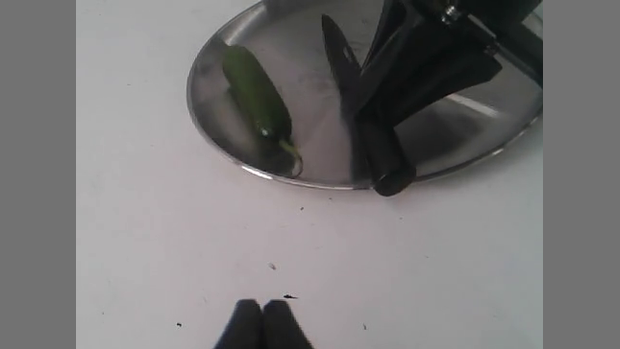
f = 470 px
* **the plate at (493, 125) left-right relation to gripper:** Right
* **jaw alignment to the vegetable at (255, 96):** Left: 3 mm; up: 30 mm
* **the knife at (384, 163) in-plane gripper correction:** Right: 70 mm; up: 2 mm
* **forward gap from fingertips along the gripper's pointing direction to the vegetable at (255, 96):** 235 mm
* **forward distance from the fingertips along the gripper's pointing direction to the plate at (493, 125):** 202 mm
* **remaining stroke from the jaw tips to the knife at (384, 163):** 157 mm
